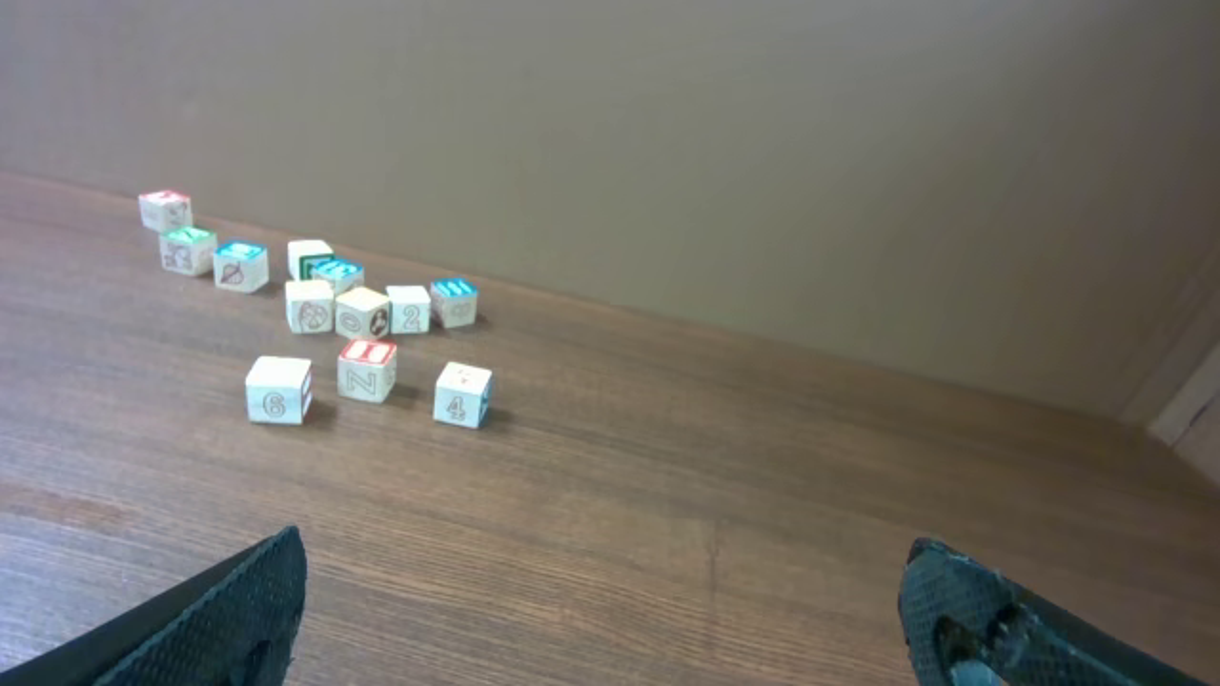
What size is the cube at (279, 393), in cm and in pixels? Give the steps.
Real span ≈ 3.9 cm
Edges: (279, 357), (279, 422)
Span in the image = 422 − 357 = 65 px
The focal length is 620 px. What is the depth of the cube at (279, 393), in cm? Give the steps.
Distance = focal length × real span / span in the image = 620 × 3.9 / 65 = 37.2 cm
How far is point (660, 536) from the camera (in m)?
0.354
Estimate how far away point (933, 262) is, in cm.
58.8
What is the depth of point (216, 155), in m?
0.606
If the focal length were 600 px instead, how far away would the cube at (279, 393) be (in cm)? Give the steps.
Distance = focal length × real span / span in the image = 600 × 3.9 / 65 = 36.0 cm
